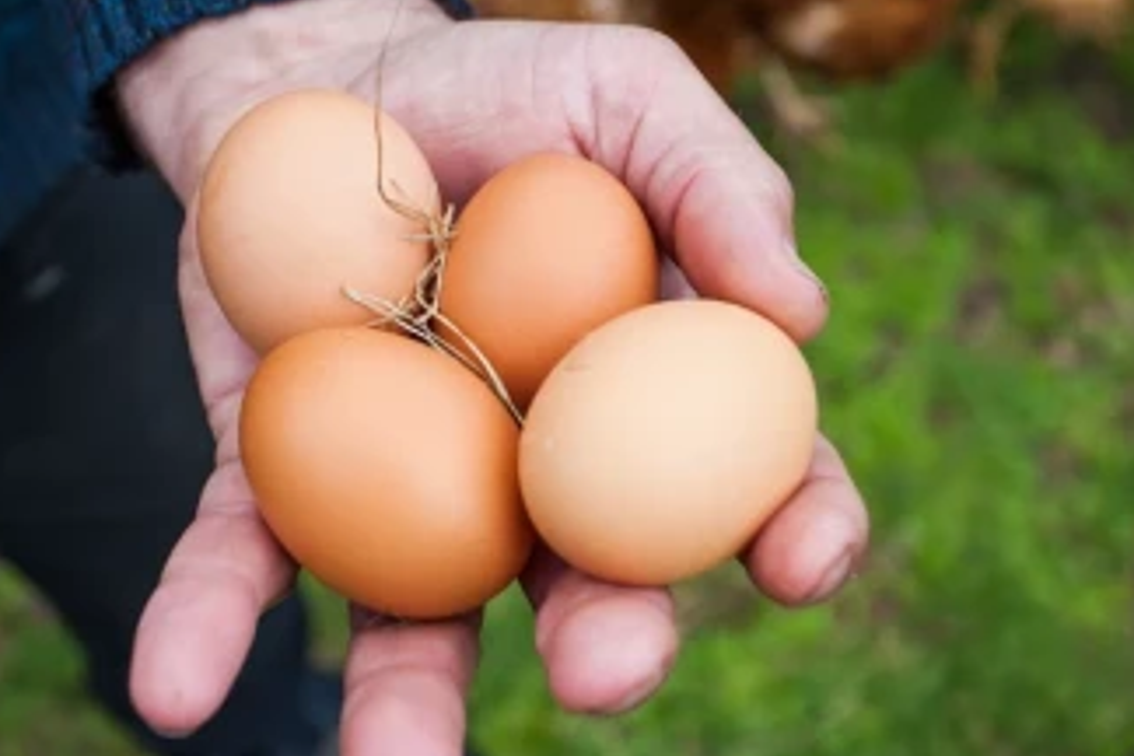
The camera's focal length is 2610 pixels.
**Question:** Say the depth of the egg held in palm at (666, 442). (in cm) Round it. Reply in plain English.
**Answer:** Measured from the camera, the egg held in palm at (666, 442) is 42 cm away.

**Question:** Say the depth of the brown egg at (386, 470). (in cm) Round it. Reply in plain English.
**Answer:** Measured from the camera, the brown egg at (386, 470) is 43 cm away.

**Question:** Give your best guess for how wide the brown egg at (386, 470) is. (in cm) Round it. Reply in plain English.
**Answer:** The breadth of the brown egg at (386, 470) is about 4 cm.

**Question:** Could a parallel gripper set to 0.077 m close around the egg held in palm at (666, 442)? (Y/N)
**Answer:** Y

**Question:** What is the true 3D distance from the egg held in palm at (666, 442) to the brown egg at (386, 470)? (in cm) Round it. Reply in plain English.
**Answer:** The egg held in palm at (666, 442) and the brown egg at (386, 470) sit about 5 cm from each other.

